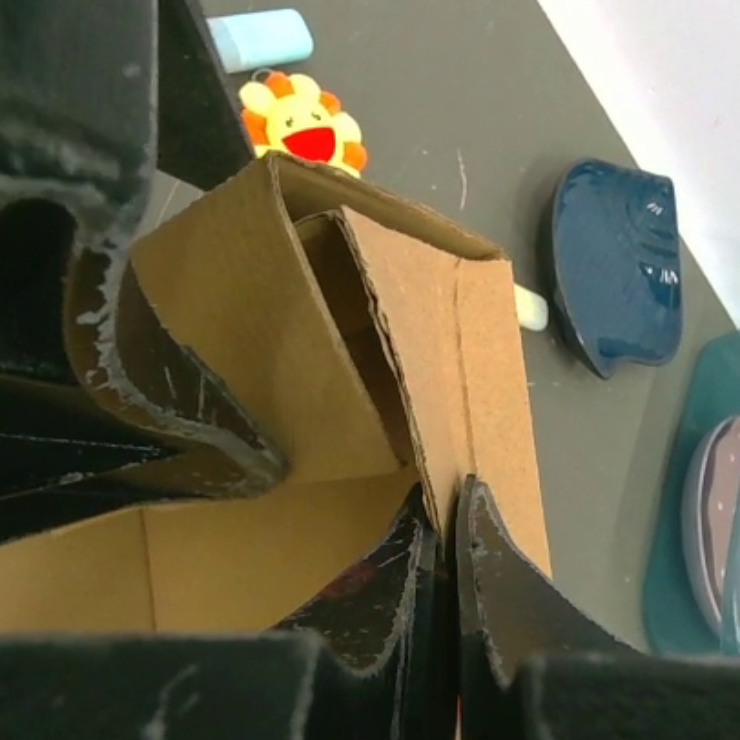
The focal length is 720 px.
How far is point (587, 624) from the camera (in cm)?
8.0
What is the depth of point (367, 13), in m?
0.40
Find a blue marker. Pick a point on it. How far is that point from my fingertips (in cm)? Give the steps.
Where the fingertips would meet: pixel (448, 497), depth ~ 14.9 cm
Blue marker: pixel (257, 39), depth ~ 32.7 cm
Forward = object depth - fingertip depth = 32.7 - 14.9 = 17.8 cm
Right of the fingertips ~ -9.2 cm
Down from the fingertips ~ -18.6 cm
Distance = sqrt(forward**2 + right**2 + down**2) = sqrt(17.8**2 + (-9.2)**2 + (-18.6)**2) = 27.3 cm
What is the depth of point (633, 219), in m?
0.55
